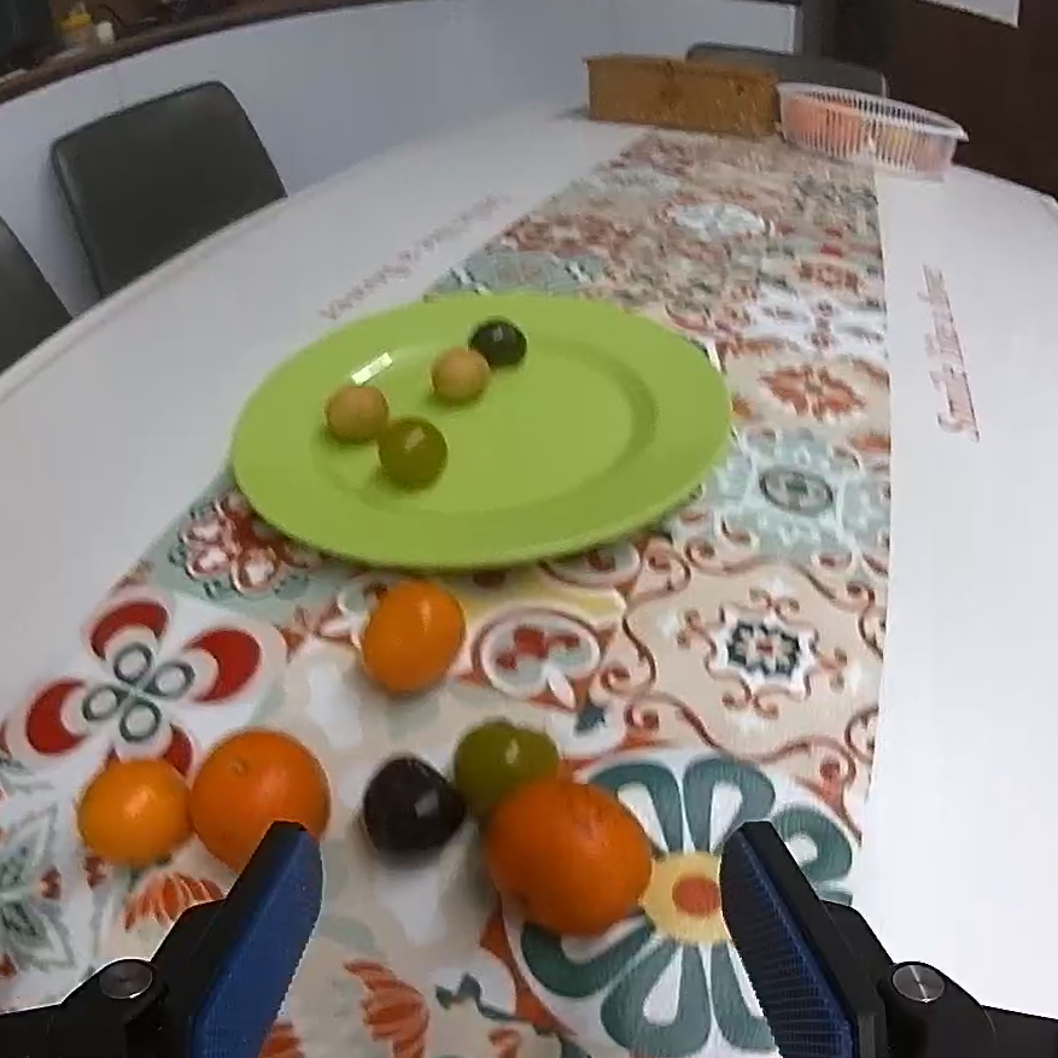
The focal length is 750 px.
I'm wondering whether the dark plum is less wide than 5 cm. Yes.
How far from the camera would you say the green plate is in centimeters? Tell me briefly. Somewhere near 30.9 cm.
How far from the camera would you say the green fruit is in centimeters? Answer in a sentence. The depth is 19.2 cm.
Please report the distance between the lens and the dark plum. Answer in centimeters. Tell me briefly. 18.6 cm or so.
